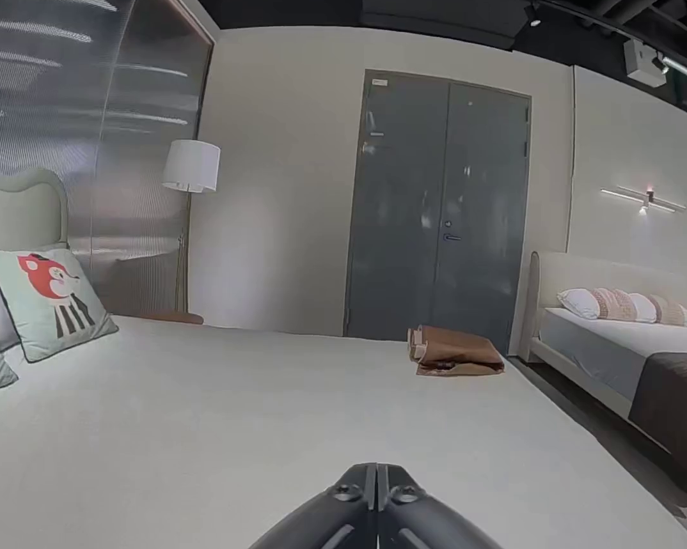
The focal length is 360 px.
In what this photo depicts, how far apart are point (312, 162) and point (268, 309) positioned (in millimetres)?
1251

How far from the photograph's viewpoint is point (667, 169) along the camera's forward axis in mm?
2590

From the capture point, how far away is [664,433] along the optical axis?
1.05m

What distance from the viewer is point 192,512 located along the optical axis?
398 millimetres

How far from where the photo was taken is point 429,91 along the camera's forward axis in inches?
108.76

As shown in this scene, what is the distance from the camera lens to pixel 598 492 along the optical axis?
1.391ft

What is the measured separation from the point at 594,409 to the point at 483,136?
89.13 inches

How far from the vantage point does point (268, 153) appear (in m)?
2.89

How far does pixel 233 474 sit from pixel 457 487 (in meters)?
0.35

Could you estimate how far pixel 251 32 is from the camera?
2814 mm

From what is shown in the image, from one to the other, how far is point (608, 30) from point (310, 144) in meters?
3.24

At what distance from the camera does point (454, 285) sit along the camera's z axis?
2902mm

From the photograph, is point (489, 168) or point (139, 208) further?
point (489, 168)

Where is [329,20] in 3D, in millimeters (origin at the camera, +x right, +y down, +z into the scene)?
(-188, -2254, 2755)

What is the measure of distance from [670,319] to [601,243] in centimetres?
94.2

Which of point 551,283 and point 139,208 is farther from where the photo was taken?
point 551,283

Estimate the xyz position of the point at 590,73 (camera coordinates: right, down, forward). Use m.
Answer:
(2.259, -2.002, 2.599)

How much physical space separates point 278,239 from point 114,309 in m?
1.38

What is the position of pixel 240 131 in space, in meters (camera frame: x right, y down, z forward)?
(-0.881, -1.207, 2.887)

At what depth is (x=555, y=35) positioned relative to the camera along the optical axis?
262.9cm
